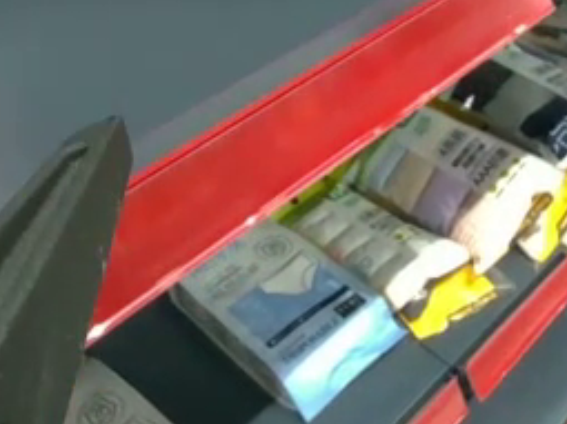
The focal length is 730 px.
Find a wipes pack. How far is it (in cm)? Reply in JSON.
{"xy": [287, 311], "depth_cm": 66.1}
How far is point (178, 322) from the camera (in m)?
0.708
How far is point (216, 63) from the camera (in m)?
0.279
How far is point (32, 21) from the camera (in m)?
0.310
